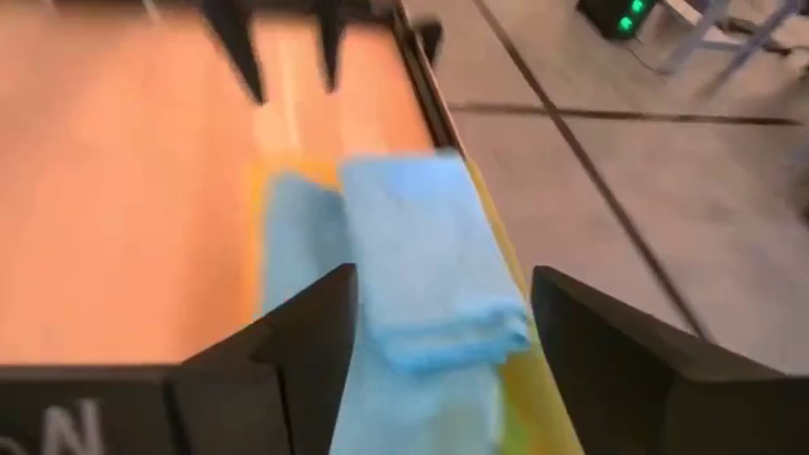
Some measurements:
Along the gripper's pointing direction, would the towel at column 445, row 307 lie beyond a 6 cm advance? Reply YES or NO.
YES.

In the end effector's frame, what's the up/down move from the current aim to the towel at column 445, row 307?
Down: 8.2 cm.

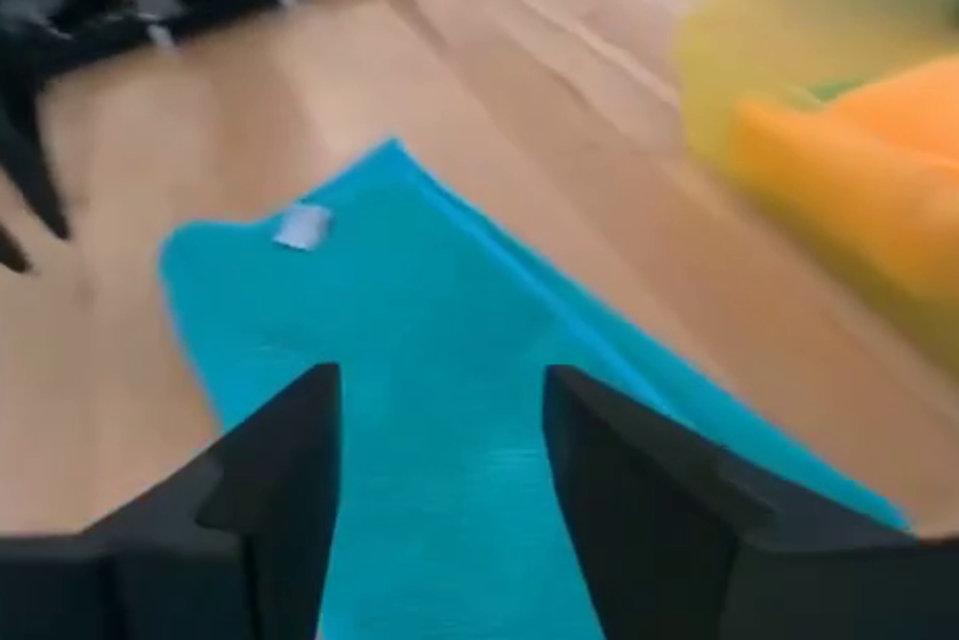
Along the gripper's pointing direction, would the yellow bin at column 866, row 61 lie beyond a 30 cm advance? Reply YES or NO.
NO.

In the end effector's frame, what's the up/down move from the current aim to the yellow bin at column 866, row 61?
Up: 4.7 cm.

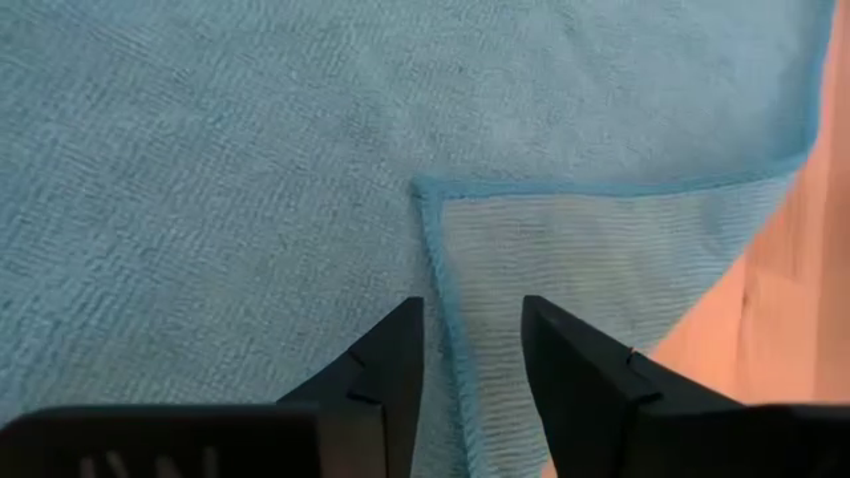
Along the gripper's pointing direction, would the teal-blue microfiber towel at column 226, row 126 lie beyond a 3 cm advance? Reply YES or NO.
NO.

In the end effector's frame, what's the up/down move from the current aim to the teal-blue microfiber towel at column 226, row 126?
Up: 4.6 cm.

